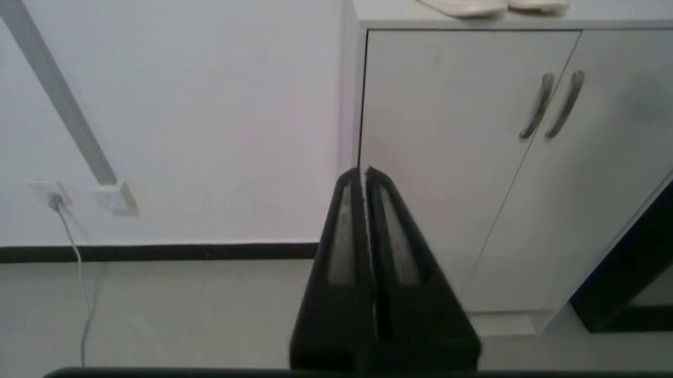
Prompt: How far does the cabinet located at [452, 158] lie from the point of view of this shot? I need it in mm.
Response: 452mm

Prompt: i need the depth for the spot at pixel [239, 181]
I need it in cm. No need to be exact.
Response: 77cm

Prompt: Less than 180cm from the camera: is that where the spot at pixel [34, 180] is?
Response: yes

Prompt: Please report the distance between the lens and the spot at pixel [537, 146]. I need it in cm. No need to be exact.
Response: 45cm

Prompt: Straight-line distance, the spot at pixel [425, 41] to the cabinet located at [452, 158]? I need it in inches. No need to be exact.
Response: 6in

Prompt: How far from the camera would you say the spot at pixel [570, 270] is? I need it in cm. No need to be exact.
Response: 64cm

